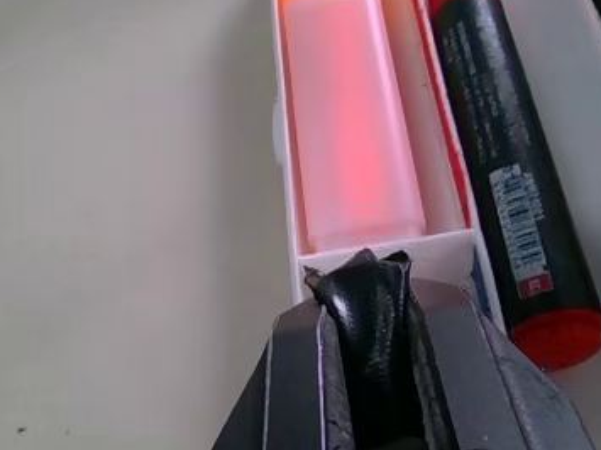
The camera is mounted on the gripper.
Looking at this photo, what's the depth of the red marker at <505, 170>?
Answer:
135 mm.
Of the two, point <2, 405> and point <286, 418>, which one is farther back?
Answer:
Point <2, 405>.
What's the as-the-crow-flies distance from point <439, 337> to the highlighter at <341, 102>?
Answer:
85 mm.
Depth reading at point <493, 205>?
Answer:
132 mm.
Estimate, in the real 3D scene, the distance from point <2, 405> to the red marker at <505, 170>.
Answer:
118 mm.
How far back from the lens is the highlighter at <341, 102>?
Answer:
151 mm.
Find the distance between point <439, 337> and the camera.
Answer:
77 mm.
